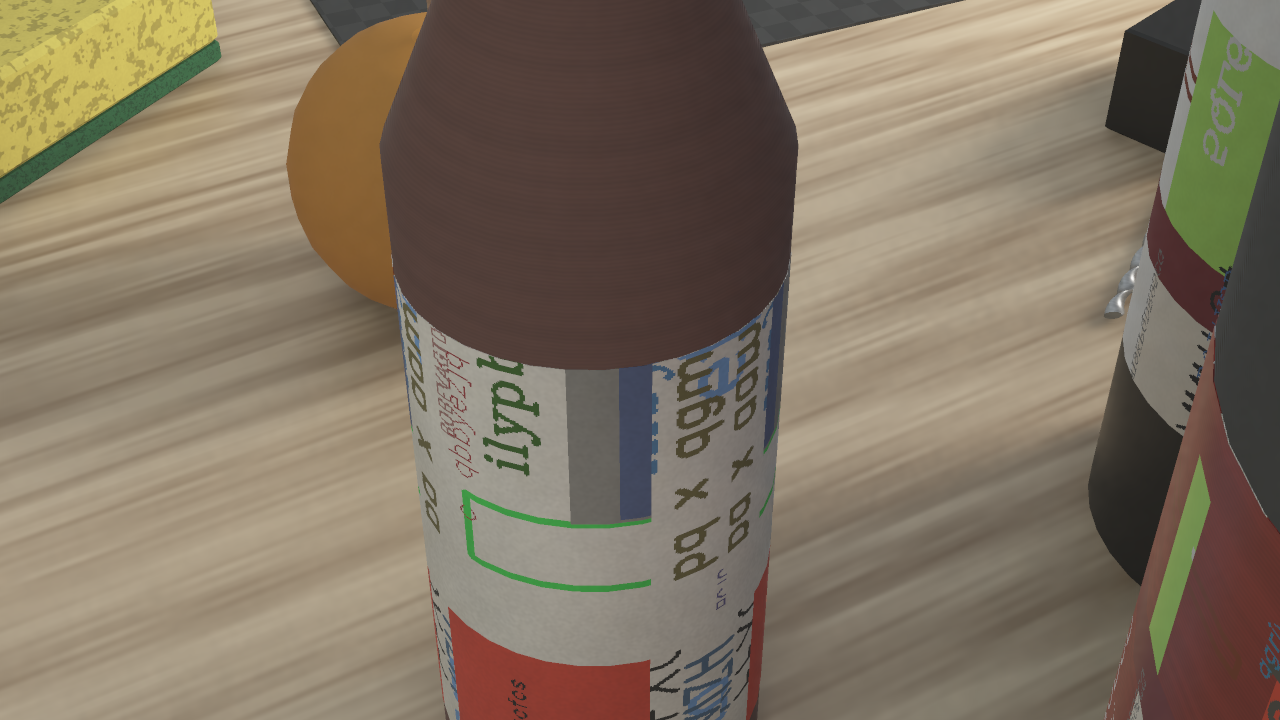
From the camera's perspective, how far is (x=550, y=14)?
0.634ft

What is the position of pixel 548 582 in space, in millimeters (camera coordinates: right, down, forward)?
(-13, 32, 238)

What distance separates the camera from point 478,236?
0.667 ft

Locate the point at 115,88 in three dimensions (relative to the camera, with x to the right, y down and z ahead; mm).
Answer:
(-143, -74, 453)

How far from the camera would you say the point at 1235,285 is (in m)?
0.13

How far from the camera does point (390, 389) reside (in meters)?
0.37

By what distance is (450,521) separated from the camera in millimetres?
243

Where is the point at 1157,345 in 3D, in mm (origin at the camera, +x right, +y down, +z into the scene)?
(94, -3, 302)

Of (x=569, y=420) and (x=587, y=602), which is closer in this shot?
(x=569, y=420)

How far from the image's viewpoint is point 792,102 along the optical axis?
470 mm

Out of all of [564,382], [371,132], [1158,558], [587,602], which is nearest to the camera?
[1158,558]

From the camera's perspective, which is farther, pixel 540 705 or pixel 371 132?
pixel 371 132

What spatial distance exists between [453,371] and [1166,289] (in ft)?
0.46

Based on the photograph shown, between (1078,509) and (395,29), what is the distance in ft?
0.59

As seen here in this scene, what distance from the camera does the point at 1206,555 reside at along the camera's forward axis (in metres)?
0.14

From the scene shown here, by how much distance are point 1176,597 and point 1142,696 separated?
0.01 meters

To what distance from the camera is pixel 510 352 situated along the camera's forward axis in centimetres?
21.3

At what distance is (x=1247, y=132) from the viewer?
0.26 metres

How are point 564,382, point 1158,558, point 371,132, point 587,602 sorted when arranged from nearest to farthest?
point 1158,558, point 564,382, point 587,602, point 371,132

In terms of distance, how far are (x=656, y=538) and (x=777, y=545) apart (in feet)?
0.35

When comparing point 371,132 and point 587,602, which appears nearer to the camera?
point 587,602

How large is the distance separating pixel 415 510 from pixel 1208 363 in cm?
22.6

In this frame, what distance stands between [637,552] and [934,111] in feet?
0.87
